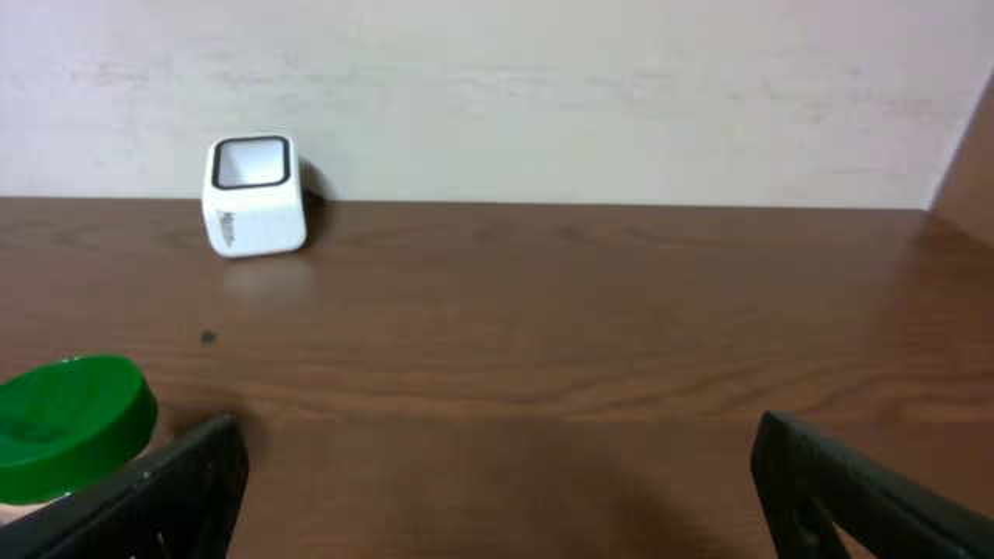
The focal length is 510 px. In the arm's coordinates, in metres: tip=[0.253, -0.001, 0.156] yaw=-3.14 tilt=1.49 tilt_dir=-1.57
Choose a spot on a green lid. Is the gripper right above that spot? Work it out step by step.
Green lid: pixel (78, 406)
Spot straight below the gripper: below the image
Error right in the image ≈ -0.176 m
Error up in the image ≈ 0.089 m
Image right, in the arm's axes = (cos(yaw), sin(yaw)) = (cos(-3.14), sin(-3.14)) = (-1.000, -0.002)
Image up, in the arm's axes = (-sin(yaw), cos(yaw)) = (0.002, -1.000)
Move = error right × image right + error up × image up = -0.176 × (-1.000, -0.002) + 0.089 × (0.002, -1.000) = (0.176, -0.089) m
Goal = tip + move = (0.253, -0.001) + (0.176, -0.089) = (0.429, -0.090) m
Length of the move = √(0.176² + (-0.089)²) = 0.197 m
Lined up (within 0.02 m)? 0.197 ≥ 0.02, so no
